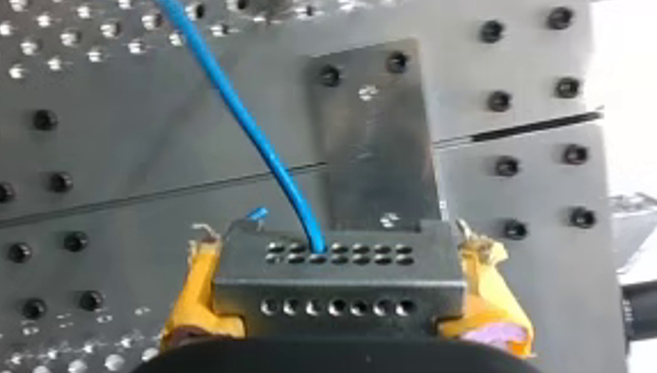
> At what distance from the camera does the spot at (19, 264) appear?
around 14.0 in
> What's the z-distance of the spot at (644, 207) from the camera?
around 13.8 in
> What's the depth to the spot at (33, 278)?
around 14.0 in
